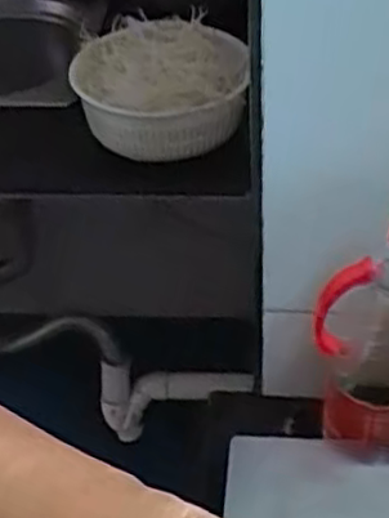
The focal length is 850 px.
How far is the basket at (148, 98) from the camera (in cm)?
101.7
